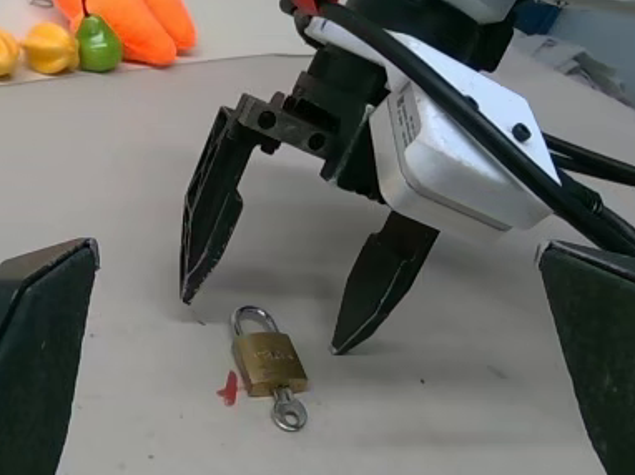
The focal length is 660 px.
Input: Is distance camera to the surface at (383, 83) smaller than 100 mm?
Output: No
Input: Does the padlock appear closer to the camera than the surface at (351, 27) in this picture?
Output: No
